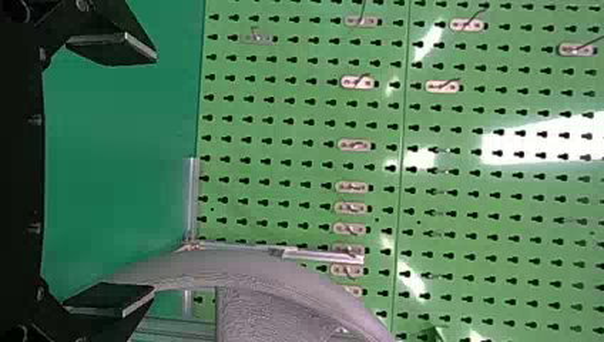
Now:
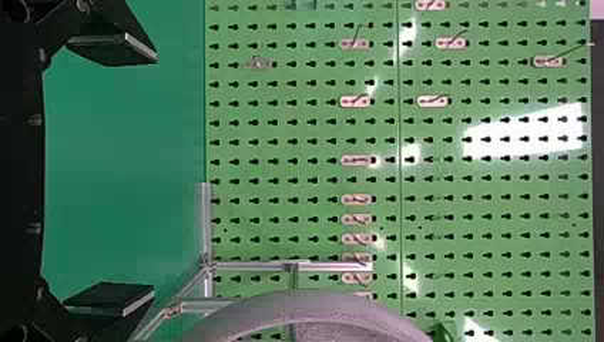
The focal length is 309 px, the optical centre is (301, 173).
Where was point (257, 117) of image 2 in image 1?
[253, 93]
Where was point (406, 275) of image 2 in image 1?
[400, 272]
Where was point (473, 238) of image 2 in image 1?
[477, 238]
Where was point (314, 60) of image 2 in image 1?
[317, 36]
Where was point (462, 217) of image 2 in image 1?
[466, 214]
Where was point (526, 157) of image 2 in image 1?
[543, 154]
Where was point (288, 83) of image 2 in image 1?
[288, 59]
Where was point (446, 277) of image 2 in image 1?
[444, 278]
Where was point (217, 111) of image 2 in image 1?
[212, 85]
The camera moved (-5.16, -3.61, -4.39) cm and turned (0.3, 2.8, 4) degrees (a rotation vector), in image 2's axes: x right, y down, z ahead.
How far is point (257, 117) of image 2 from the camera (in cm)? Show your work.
Same point in image 1: (253, 93)
Lens distortion: small
With the camera's turn undone = (253, 93) rotated by (-0.3, -2.8, -4) degrees = (232, 98)
Shift in x = 232 - 257 = -25 px
Pixels from centre = 232 - 301 = -69 px
Depth = (focal length * move right - pixels from centre * move ahead) / shift = (309 * (-5.16) - (-69) * (-4.39)) / (-25) = (-1594.44 - 302.91) / (-25) = -1897.35 / (-25) = 75.9 cm
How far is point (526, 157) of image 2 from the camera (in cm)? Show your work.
Same point in image 1: (543, 154)
Lens distortion: small
With the camera's turn undone = (543, 154) rotated by (-0.3, -2.8, -4) degrees = (518, 141)
Shift in y = 141 - 157 = -16 px
Pixels from centre = 141 - 173 = -32 px
Depth = (focal length * move down - pixels from centre * move ahead) / shift = (309 * (-3.61) - (-32) * (-4.39)) / (-16) = (-1115.49 - 140.48) / (-16) = -1255.97 / (-16) = 78.5 cm
